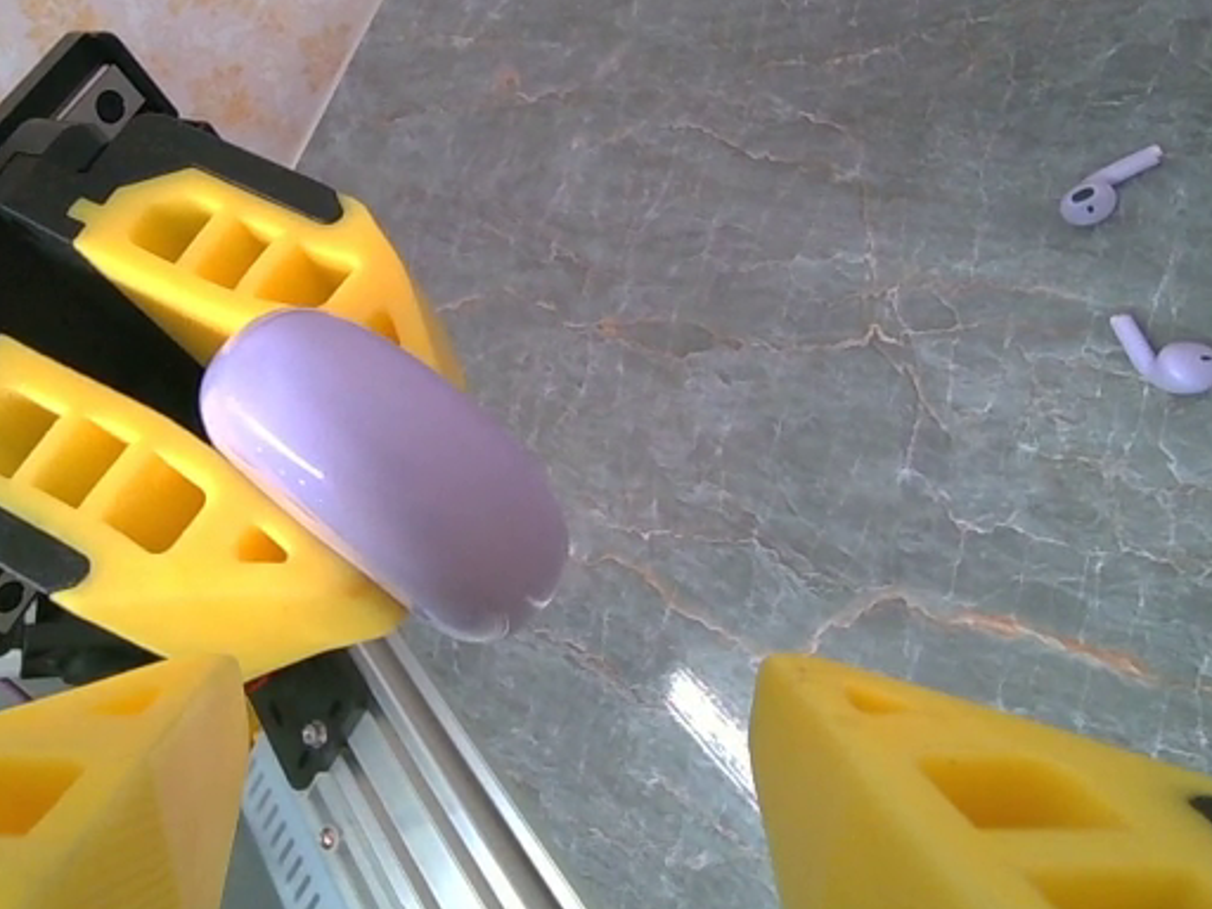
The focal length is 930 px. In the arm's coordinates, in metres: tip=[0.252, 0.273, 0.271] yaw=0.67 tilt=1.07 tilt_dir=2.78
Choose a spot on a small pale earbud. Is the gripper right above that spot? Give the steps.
Small pale earbud: pixel (1087, 202)
Where the gripper would land: (1099, 721)
Offset right in the image ~ 0.035 m
Offset up in the image ~ 0.152 m
Image right, in the arm's axes = (cos(yaw), sin(yaw)) = (cos(0.67), sin(0.67)) = (0.784, 0.621)
Image up, in the arm's axes = (-sin(yaw), cos(yaw)) = (-0.621, 0.784)
Move = offset right * image right + offset up * image up = 0.035 * (0.784, 0.621) + 0.152 * (-0.621, 0.784) = (-0.067, 0.141) m
Target = tip + move = (0.252, 0.273) + (-0.067, 0.141) = (0.185, 0.414) m
Distance to move = sqrt((-0.067)**2 + 0.141**2) = 0.156 m
Lined up (within 0.02 m)? 0.156 >= 0.02, so no
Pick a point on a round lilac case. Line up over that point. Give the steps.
Round lilac case: pixel (346, 427)
Where the gripper would land: (1099, 721)
Offset right in the image ~ -0.009 m
Offset up in the image ~ 0.027 m
Image right, in the arm's axes = (cos(yaw), sin(yaw)) = (cos(0.67), sin(0.67)) = (0.784, 0.621)
Image up, in the arm's axes = (-sin(yaw), cos(yaw)) = (-0.621, 0.784)
Move = offset right * image right + offset up * image up = -0.009 * (0.784, 0.621) + 0.027 * (-0.621, 0.784) = (-0.024, 0.016) m
Target = tip + move = (0.252, 0.273) + (-0.024, 0.016) = (0.228, 0.289) m
Distance to move = sqrt((-0.024)**2 + 0.016**2) = 0.029 m
Lined up before moving (within 0.02 m)? 0.029 >= 0.02, so no
